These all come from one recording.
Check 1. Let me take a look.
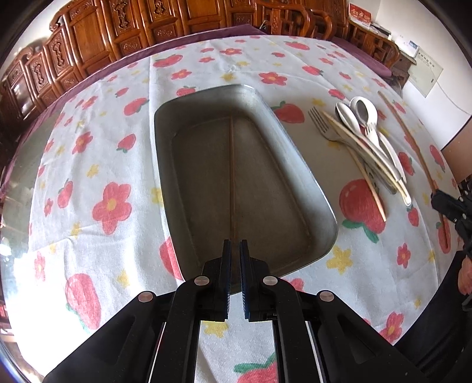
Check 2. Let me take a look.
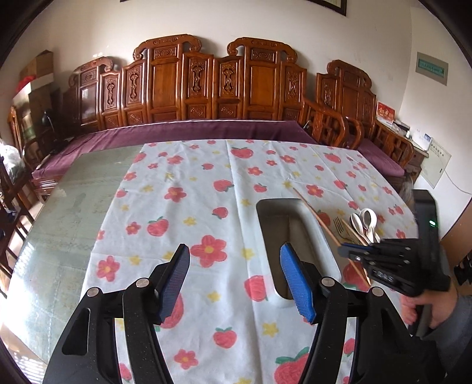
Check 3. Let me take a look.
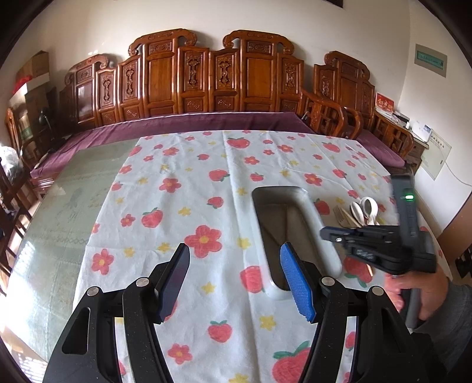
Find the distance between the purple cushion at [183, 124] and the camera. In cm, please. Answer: 98.5
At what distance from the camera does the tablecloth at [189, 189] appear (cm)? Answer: 42.6
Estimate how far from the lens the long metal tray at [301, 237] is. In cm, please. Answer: 34.2
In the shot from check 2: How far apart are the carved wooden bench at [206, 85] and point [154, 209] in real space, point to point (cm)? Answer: 107.0
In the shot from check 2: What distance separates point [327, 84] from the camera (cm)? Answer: 111.6
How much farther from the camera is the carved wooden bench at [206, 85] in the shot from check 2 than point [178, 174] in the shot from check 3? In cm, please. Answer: 62.0
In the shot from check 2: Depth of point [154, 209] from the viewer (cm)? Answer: 40.2
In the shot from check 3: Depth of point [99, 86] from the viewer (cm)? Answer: 90.7
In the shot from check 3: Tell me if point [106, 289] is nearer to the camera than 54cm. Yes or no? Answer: yes
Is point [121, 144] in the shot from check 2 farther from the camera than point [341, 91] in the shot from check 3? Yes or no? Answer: no
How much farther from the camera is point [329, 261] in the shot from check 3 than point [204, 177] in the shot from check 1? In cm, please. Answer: 7.0
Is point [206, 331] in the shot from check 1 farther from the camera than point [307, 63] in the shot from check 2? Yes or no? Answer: no
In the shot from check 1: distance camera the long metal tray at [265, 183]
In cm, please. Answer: 19.8
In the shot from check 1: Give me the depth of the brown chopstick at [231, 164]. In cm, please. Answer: 20.7
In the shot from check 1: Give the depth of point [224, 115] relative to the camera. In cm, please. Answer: 22.8
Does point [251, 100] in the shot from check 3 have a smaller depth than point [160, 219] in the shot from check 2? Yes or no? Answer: no
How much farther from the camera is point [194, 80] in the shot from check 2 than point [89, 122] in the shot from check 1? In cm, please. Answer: 78.8
